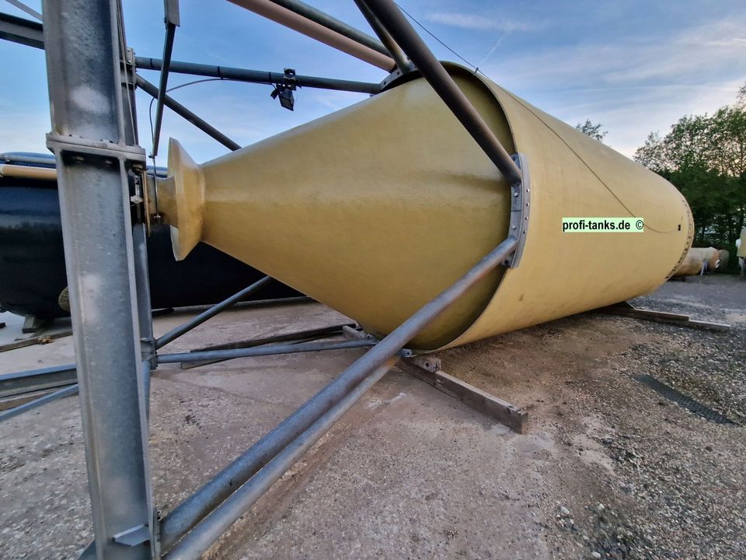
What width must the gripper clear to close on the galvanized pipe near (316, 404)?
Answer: 0.3ft
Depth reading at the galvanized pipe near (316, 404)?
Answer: 7.0ft
